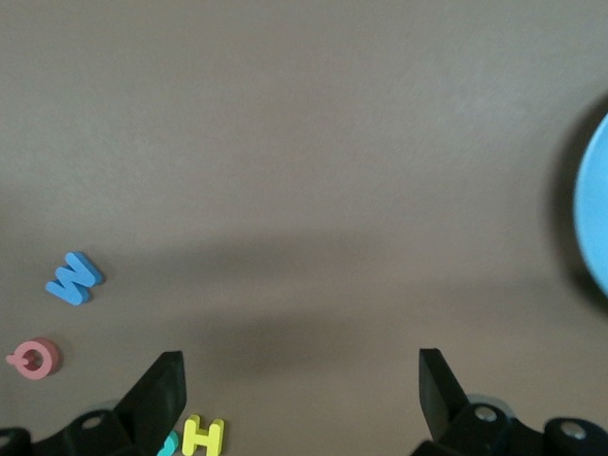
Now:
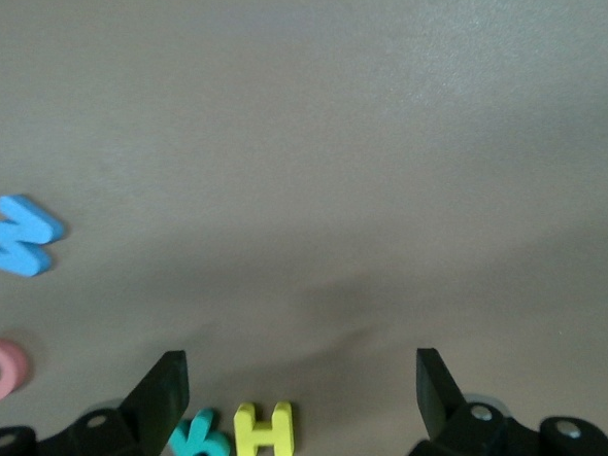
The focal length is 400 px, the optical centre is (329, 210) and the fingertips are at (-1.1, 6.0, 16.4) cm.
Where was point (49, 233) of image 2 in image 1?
[93, 280]
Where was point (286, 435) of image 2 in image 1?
[217, 441]
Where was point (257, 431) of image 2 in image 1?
[198, 435]
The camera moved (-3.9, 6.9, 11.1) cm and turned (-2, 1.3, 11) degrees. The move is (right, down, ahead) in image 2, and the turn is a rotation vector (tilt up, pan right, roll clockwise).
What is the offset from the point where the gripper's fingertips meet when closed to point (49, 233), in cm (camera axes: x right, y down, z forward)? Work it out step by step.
Match in image 1: (93, 280)
Lens distortion: small
With the camera's turn undone = (93, 280) rotated by (2, -1.3, -11) degrees = (99, 311)
Disparity in y = 311 - 233 = 78 px
Pixels from centre = 311 - 210 = 101 px
Depth = (focal length · move down - pixels from centre · move ahead) / disparity = (400 · 6.9 - 101 · 11.1) / 78 = (2760 - 1121.1) / 78 = 1638.9 / 78 = 21.0 cm
Right of the camera = (x - centre x) · depth / focal length = (49 - 329) · 21.0 / 400 = -14.7 cm
Down from the camera = (y - centre y) · depth / focal length = (233 - 210) · 21.0 / 400 = 1.2 cm
Offset = (right, down, depth) - fingertips = (-14.7, 1.2, 21.0) - (-1.1, 6.0, 16.4) = (-13.6, -4.8, 4.6) cm
If I closed now, would that point be between the fingertips? no
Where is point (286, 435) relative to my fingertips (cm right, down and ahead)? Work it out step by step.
Match in image 1: (217, 441)
Lens distortion: small, but the point shifts too little to triangulate reliably
Depth ≈ 20.9 cm
Right of the camera ≈ -2.2 cm
Down from the camera ≈ 11.9 cm
Offset = (right, down, depth) - fingertips = (-2.2, 11.9, 20.9) - (-1.1, 6.0, 16.4) = (-1.1, 5.9, 4.5) cm
If I closed now, would that point be between the fingertips? no
